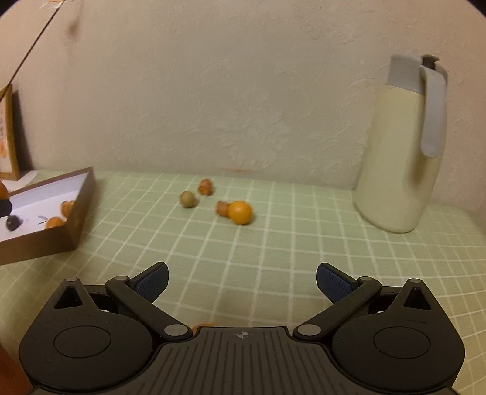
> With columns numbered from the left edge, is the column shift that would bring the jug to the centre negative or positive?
negative
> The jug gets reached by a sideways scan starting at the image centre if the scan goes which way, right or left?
right
